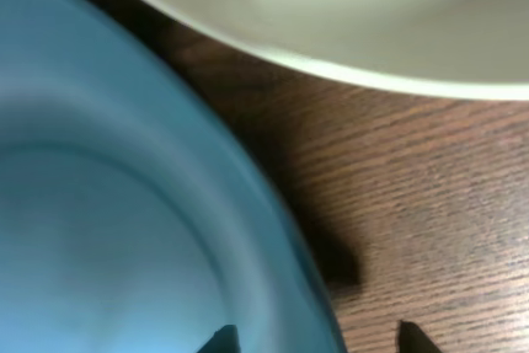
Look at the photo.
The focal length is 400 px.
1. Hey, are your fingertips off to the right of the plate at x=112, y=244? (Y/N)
Y
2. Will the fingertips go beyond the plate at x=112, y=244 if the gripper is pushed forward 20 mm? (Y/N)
N
